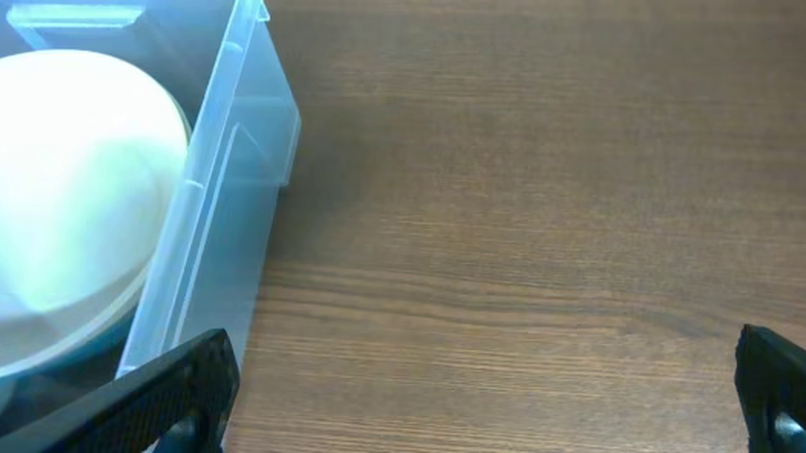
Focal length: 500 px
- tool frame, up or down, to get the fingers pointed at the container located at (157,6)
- Up.
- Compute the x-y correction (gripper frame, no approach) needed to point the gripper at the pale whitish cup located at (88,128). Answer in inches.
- Left by 10.8 inches and down by 1.7 inches.
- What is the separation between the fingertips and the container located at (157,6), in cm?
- 34.2 centimeters.
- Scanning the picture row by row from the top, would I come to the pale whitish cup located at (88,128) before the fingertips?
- Yes.
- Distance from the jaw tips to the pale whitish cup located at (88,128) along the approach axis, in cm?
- 25.7 centimeters.
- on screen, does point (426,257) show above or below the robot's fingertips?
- Above.
